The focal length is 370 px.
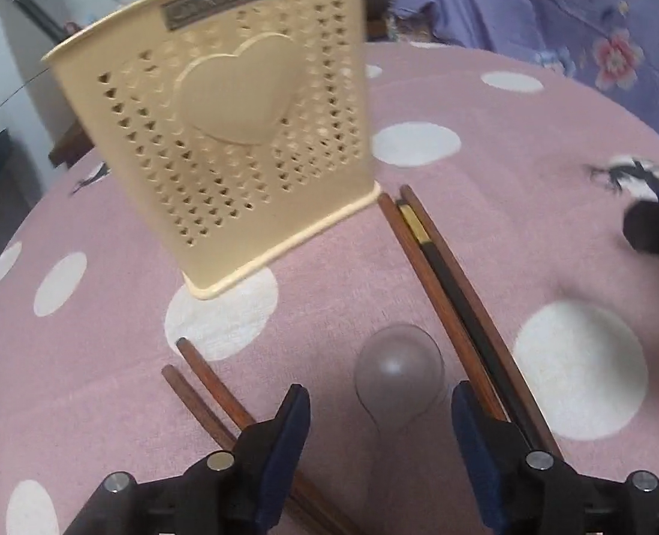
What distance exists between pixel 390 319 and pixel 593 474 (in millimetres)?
113

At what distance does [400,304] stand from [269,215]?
0.08 m

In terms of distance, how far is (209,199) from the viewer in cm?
17.0

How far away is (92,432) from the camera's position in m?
0.16

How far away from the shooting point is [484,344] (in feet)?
0.47

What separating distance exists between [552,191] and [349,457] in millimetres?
200

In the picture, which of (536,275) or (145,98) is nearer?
(145,98)

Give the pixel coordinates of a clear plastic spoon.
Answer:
(397, 368)

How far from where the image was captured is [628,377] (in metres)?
0.12

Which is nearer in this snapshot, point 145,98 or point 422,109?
point 145,98

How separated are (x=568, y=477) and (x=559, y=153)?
253 mm

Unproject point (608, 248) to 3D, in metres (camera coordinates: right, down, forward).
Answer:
(0.157, -0.014, 0.165)

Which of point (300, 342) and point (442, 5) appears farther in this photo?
point (442, 5)

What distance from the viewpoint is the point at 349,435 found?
0.439 feet

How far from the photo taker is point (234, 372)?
16.4cm

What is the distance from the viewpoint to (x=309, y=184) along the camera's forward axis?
0.634 feet

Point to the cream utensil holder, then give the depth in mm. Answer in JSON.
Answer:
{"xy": [237, 134], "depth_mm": 153}

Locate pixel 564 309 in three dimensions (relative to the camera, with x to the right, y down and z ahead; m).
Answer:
(0.111, 0.019, 0.148)

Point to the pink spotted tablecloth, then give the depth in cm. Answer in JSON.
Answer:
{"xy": [500, 165], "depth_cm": 23.0}

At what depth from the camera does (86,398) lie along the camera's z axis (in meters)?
0.17
